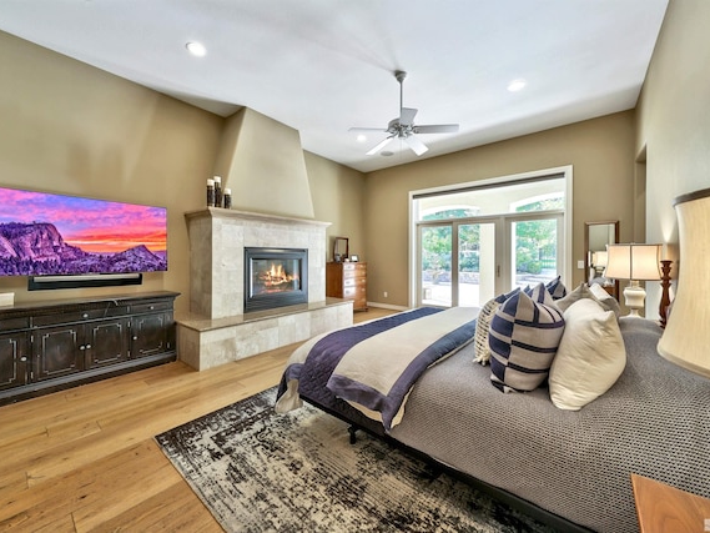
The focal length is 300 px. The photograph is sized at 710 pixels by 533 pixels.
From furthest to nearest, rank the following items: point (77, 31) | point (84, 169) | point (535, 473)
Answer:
point (84, 169) → point (77, 31) → point (535, 473)

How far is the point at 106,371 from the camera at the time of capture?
301cm

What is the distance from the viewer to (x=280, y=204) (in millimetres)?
4515

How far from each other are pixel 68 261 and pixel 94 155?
46.3 inches

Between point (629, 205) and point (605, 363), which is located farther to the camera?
point (629, 205)

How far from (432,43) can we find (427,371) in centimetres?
287

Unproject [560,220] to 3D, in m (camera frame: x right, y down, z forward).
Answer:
(3.28, -0.73, 4.80)

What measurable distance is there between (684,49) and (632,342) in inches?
81.7

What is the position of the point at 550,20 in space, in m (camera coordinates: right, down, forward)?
(1.64, -2.05, 2.52)

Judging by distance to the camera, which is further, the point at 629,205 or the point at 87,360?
the point at 629,205

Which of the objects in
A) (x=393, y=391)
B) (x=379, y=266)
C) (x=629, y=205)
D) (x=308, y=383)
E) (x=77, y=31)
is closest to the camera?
(x=393, y=391)

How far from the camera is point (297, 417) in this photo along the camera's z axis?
233 cm

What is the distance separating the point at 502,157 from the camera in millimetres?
5076

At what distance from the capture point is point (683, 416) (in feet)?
3.47

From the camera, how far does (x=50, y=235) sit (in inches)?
111

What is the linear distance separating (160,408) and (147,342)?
1112 millimetres

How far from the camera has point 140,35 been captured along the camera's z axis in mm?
2718

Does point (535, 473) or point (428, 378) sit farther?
point (428, 378)

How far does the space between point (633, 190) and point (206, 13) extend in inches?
209

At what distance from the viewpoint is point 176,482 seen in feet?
5.56

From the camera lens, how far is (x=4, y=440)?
205 centimetres

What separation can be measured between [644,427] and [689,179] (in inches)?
71.2

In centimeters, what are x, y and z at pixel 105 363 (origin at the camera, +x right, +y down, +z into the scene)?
(-248, 97, 301)
